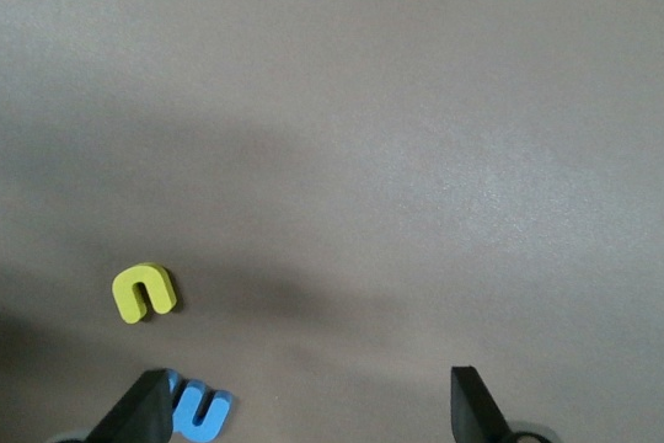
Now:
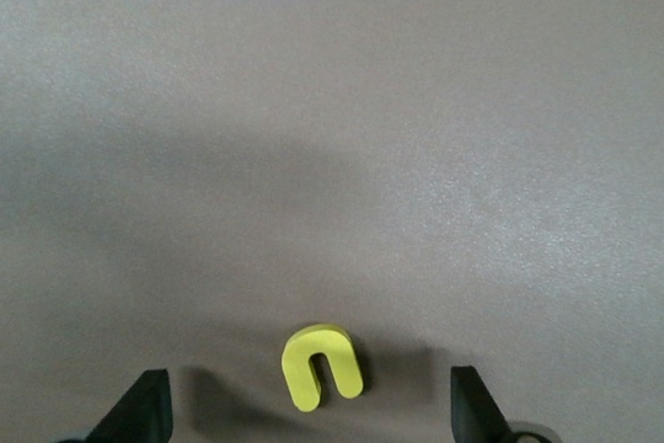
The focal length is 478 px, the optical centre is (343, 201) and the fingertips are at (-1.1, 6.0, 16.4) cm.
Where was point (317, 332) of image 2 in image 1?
[140, 267]
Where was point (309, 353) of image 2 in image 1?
[132, 282]
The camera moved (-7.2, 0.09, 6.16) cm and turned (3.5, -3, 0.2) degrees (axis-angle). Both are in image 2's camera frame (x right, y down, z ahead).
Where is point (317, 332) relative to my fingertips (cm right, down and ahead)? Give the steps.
Match in image 1: (140, 267)
Lens distortion: small
Corrected for the turn = (140, 267) rotated by (-3.5, 3, -0.2) degrees = (167, 296)
Parallax in x = 167 − 317 = -150 px
Pixels from centre = 167 − 343 = -176 px
Depth = (focal length × move right − pixels from centre × move ahead) ÷ parallax = (478 × (-7.2) − (-176) × 6.16) ÷ (-150) = (-3441.6 − (-1084.16)) ÷ (-150) = -2357.44 ÷ (-150) = 15.7 cm
Right of the camera = (x − centre x) × depth ÷ focal length = (317 − 343) × 15.7 ÷ 478 = -0.9 cm
Down from the camera = (y − centre y) × depth ÷ focal length = (332 − 201) × 15.7 ÷ 478 = 4.3 cm
From the fingertips = (right, down, depth) − fingertips = (-0.9, 4.3, 15.7) − (-1.1, 6.0, 16.4) = (0.2, -1.7, -0.7) cm
Between the fingers? maybe
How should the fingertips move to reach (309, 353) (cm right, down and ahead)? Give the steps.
Match in image 1: (132, 282)
Lens distortion: small
Corrected for the turn = (132, 282) rotated by (-3.5, 3, -0.2) degrees = (159, 311)
Parallax in x = 159 − 309 = -150 px
Pixels from centre = 159 − 343 = -184 px
Depth = (focal length × move right − pixels from centre × move ahead) ÷ parallax = (478 × (-7.2) − (-184) × 6.16) ÷ (-150) = (-3441.6 − (-1133.44)) ÷ (-150) = -2308.16 ÷ (-150) = 15.4 cm
Right of the camera = (x − centre x) × depth ÷ focal length = (309 − 343) × 15.4 ÷ 478 = -1.1 cm
Down from the camera = (y − centre y) × depth ÷ focal length = (353 − 201) × 15.4 ÷ 478 = 4.9 cm
From the fingertips = (right, down, depth) − fingertips = (-1.1, 4.9, 15.4) − (-1.1, 6.0, 16.4) = (0.0, -1.1, -1.0) cm
Between the fingers? maybe
